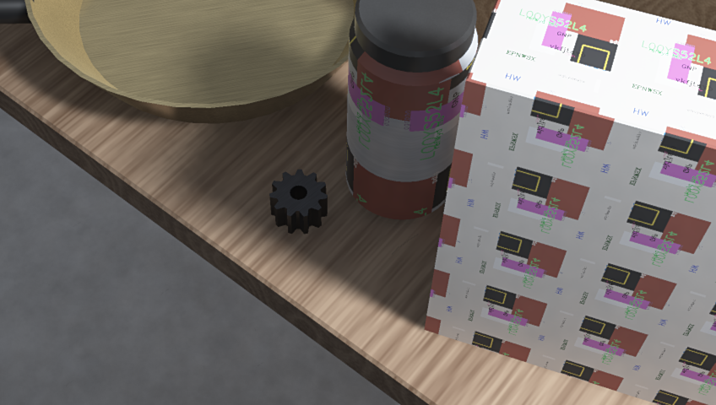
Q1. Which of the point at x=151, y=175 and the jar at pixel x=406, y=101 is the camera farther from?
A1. point at x=151, y=175

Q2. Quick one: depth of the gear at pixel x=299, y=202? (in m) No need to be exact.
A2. 0.60

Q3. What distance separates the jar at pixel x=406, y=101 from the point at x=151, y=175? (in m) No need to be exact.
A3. 0.19

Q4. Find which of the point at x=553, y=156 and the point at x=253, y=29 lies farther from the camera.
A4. point at x=253, y=29

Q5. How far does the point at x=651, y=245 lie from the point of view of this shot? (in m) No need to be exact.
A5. 0.44

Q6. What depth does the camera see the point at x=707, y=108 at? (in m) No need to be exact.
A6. 0.39

